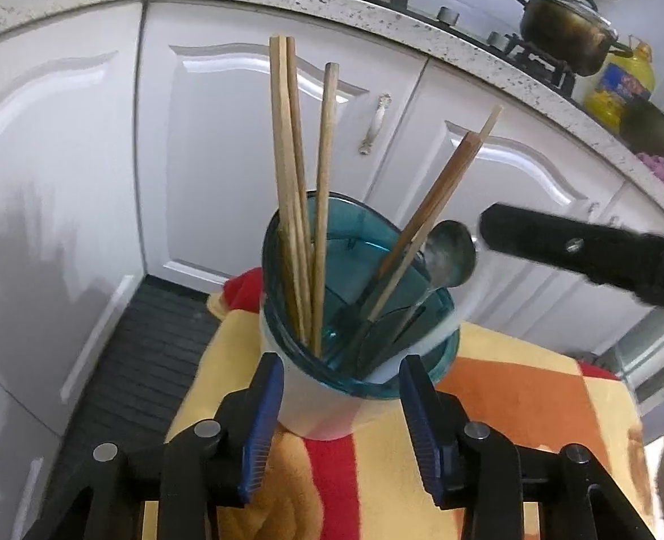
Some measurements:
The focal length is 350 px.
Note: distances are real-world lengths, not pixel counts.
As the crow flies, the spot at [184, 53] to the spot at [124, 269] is 48.1 centimeters.
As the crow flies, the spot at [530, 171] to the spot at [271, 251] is 52.6 centimeters.
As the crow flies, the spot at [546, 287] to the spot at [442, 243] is 63.8 centimeters.
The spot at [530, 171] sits 51.2 centimeters from the camera.
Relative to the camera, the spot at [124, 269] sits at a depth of 68.8 centimeters.
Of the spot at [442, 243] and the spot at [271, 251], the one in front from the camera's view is the spot at [271, 251].
